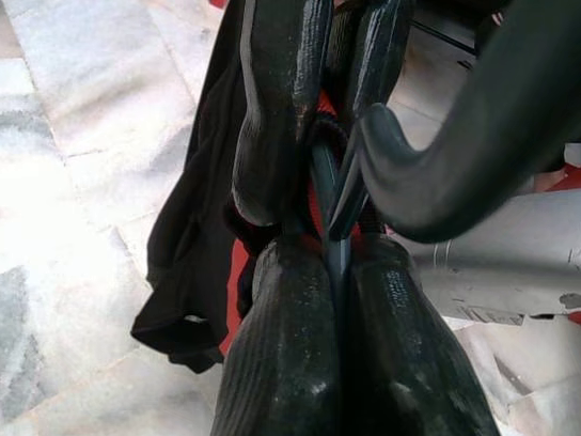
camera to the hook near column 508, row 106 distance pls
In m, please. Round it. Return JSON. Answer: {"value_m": 0.05}
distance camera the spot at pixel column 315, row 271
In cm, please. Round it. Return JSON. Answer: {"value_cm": 7}
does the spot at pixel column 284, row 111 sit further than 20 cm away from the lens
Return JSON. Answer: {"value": false}
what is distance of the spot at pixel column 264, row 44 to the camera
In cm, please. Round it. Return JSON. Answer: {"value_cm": 8}
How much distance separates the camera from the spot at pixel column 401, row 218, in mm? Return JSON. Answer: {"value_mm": 64}
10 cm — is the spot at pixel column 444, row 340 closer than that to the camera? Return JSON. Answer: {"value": true}
